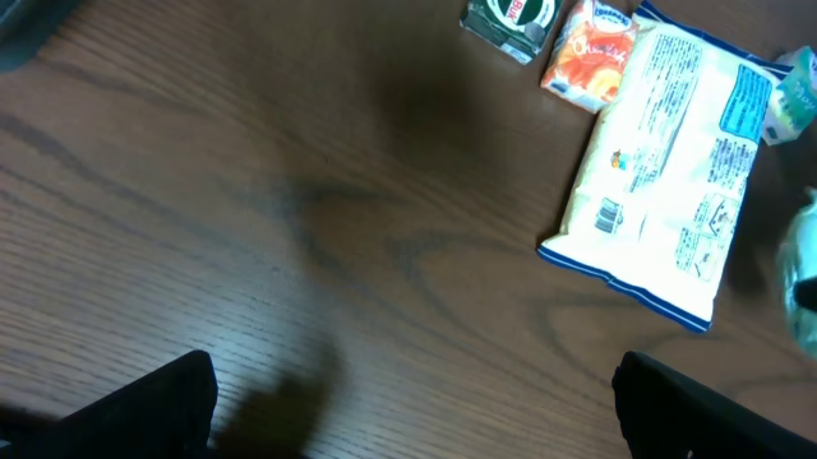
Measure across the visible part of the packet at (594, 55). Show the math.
Real span: about 5.2 cm
Opposite edges: (557, 42), (624, 67)
Apparent span = sqrt((624 - 557)^2 + (67 - 42)^2) = 72 px
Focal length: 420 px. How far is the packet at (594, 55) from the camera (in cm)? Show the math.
Depth = focal length * real span / apparent span = 420 * 5.2 / 72 = 30.3 cm
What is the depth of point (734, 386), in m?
0.35
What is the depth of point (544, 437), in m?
0.31
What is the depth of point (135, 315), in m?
0.25
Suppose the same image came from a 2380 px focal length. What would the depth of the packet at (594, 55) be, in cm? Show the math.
Depth = focal length * real span / apparent span = 2380 * 5.2 / 72 = 171.9 cm
